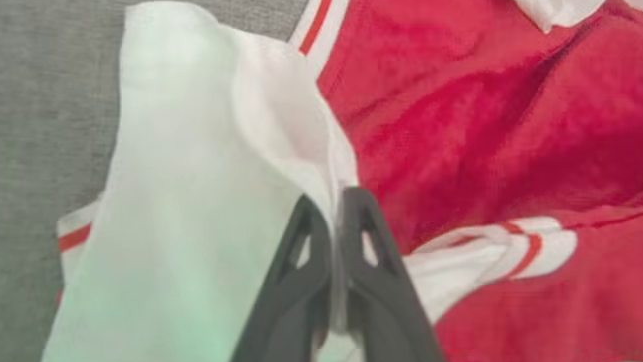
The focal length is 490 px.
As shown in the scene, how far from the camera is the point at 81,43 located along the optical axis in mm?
154

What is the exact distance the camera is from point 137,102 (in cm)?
15.0

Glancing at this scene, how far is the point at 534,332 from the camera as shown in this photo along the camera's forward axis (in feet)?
0.54

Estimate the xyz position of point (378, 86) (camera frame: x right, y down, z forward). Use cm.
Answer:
(2.1, -3.5, 18.0)

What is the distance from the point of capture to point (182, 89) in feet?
0.49

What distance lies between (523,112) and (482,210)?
4.4 cm

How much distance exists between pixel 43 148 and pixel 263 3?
0.09 meters

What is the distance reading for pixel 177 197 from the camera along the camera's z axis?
0.14 metres

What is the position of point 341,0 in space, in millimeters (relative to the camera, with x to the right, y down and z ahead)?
(7, -70, 182)

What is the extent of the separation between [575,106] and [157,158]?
15.7 cm

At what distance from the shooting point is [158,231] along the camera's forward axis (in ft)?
0.45

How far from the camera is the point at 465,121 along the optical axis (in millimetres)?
182

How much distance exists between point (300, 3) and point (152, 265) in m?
0.11

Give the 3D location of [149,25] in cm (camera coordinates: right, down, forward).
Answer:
(-5.6, -5.1, 15.6)

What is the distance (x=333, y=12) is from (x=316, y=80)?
0.03 metres

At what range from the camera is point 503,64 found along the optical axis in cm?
18.5

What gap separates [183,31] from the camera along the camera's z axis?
6.08 inches

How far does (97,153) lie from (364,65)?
0.10m
